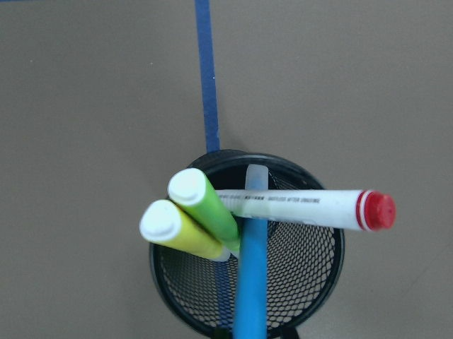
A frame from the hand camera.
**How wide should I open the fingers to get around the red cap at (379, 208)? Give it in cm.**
approximately 1.4 cm

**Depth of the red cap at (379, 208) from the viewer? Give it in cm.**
approximately 11.5 cm

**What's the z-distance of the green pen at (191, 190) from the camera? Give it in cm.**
approximately 12.3 cm

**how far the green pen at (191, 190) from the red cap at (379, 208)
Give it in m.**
approximately 0.068 m

